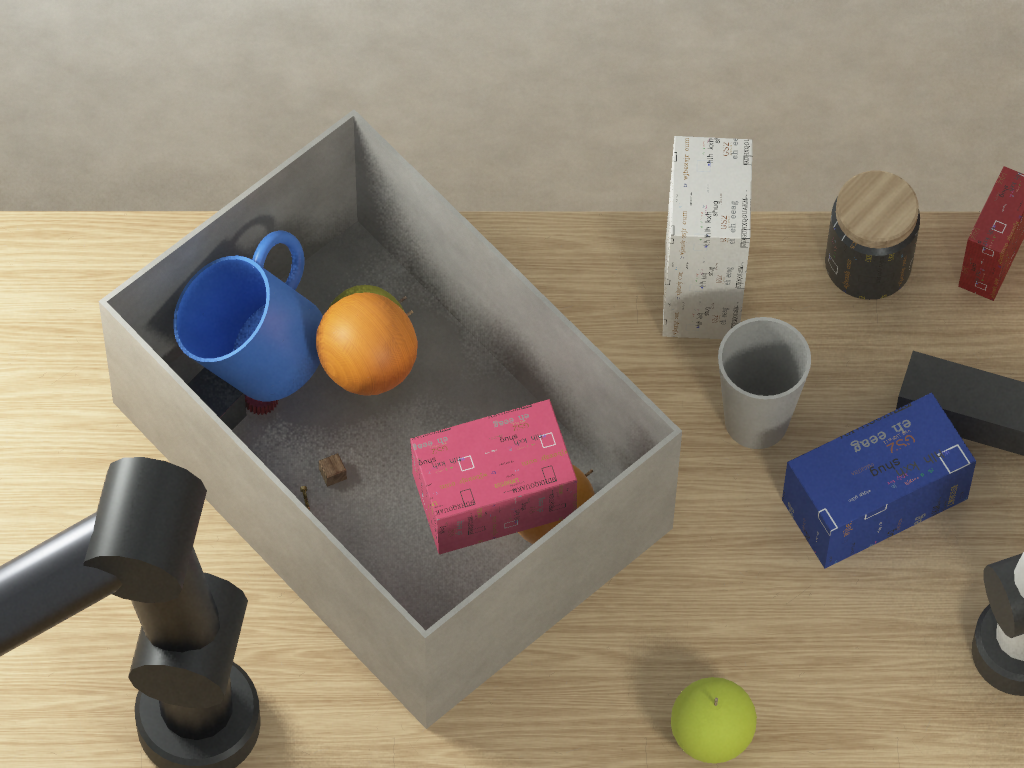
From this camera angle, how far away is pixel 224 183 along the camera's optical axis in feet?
14.47

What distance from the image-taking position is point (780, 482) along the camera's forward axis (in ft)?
12.01

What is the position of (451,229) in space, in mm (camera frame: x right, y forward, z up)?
(-47, 3601, 121)

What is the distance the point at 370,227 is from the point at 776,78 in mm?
631

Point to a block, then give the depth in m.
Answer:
(332, 469), 3.640 m

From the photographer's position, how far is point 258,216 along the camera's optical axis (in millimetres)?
3623

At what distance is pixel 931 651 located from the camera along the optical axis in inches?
141.51

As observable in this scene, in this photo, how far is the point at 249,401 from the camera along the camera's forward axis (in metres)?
3.67

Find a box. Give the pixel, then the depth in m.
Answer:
(707,236), 3.572 m

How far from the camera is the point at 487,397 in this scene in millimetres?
3690

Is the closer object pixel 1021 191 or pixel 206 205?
pixel 1021 191

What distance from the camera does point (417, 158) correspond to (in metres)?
4.37

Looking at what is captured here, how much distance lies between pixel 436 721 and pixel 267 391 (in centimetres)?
29.2

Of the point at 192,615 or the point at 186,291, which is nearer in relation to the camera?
the point at 192,615

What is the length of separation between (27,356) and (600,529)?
51.3 centimetres

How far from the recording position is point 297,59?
13.813ft

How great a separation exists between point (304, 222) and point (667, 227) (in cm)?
29.3

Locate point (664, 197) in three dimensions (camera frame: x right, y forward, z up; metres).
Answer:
(0.147, 4.438, 0.180)
